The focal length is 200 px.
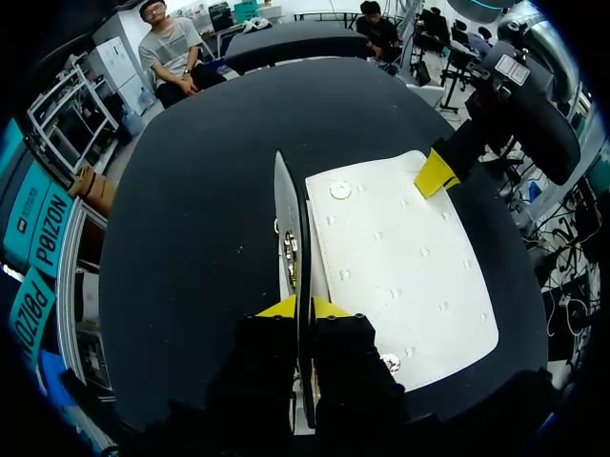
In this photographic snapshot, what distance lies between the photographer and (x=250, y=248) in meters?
0.209

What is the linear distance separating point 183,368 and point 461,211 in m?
0.381

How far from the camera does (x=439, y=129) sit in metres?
0.264

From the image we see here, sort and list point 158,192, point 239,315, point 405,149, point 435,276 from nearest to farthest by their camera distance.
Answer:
point 435,276, point 239,315, point 405,149, point 158,192

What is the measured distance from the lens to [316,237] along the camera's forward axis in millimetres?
166

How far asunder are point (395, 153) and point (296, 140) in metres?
0.140

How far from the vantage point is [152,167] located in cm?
30.9

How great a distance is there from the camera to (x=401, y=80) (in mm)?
1194

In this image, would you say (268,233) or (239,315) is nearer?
(239,315)

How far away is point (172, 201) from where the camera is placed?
0.840 ft

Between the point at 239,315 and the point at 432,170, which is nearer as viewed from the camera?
the point at 432,170

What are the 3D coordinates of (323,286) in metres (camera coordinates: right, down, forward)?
(0.015, 0.046, 0.150)

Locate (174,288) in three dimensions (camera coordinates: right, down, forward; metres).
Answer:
(-0.155, 0.073, 0.197)

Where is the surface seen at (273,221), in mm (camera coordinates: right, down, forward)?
(-35, -6, 220)

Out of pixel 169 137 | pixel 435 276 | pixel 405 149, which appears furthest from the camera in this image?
pixel 169 137

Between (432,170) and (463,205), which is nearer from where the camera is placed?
(432,170)

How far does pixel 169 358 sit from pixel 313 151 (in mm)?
324

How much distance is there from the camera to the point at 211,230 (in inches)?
8.83

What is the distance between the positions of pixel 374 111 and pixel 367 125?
4.7 cm

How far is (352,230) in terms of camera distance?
16.1 centimetres

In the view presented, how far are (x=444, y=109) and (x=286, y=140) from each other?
7.311ft

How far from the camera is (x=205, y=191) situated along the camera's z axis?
253mm

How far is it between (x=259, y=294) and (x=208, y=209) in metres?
0.130
